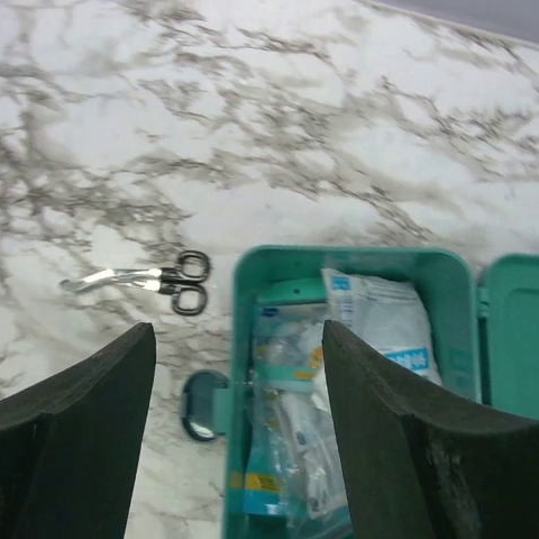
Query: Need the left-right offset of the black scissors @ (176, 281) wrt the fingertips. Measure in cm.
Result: 6.8 cm left.
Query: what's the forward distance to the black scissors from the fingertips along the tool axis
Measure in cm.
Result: 18.5 cm.
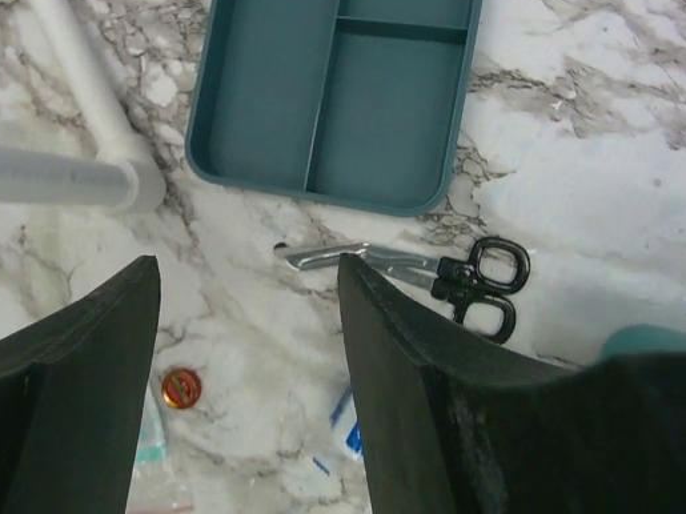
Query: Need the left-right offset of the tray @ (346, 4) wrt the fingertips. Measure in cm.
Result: 5.7 cm right.
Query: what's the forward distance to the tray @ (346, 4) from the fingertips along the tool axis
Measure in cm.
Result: 22.0 cm.
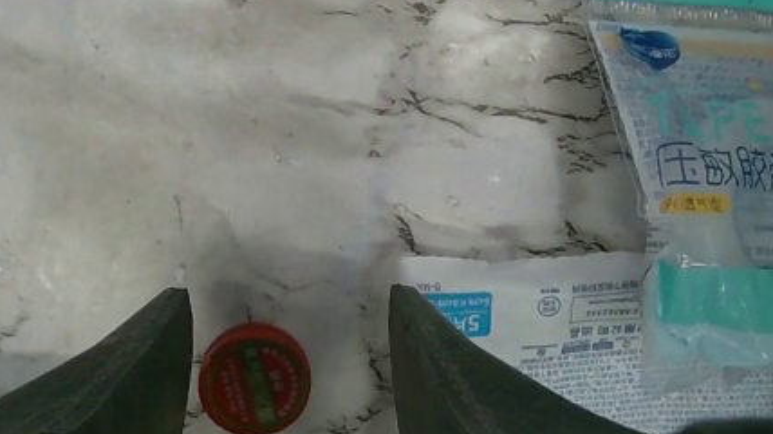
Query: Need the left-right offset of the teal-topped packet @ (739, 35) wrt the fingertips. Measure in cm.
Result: 10.0 cm right.
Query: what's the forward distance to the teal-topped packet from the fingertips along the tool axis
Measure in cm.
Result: 4.8 cm.
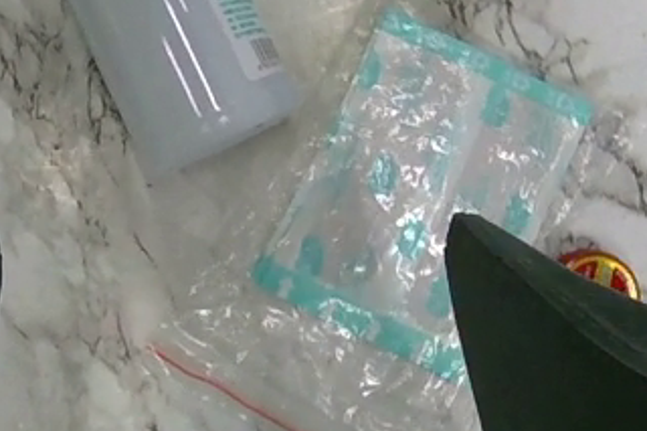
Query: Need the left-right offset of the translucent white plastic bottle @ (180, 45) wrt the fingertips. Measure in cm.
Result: 1.1 cm left.
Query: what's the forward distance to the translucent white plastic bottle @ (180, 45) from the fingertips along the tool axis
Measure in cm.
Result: 5.9 cm.
